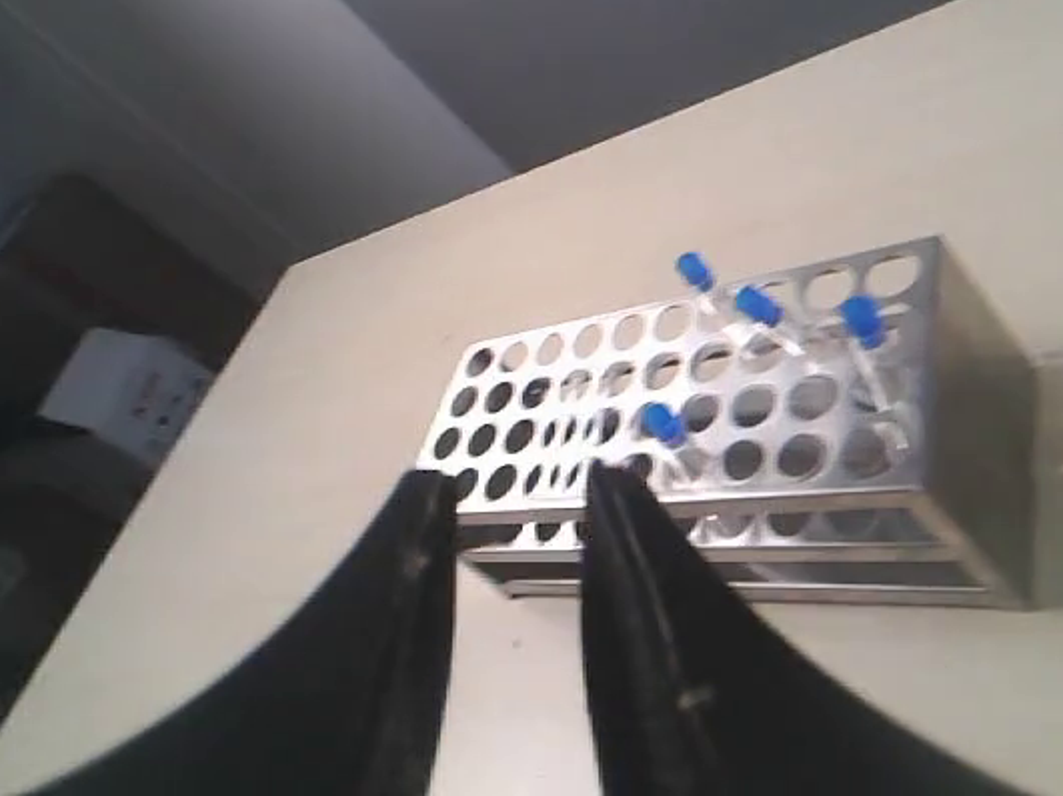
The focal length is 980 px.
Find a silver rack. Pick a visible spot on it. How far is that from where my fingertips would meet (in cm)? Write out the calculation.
Where the fingertips would meet: at (521, 536), depth ≈ 12.0 cm
Silver rack: at (833, 497), depth ≈ 33.5 cm
Ahead = object depth − fingertip depth = 33.5 − 12.0 = 21.5 cm
Right of the fingertips ≈ 10.5 cm
Down from the fingertips ≈ 4.3 cm
Straight-line distance = √(ahead² + right² + down²) = √(21.5² + 10.5² + 4.3²) = 24.3 cm
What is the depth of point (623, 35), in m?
1.117
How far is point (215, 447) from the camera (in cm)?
96.0
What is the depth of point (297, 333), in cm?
101.3
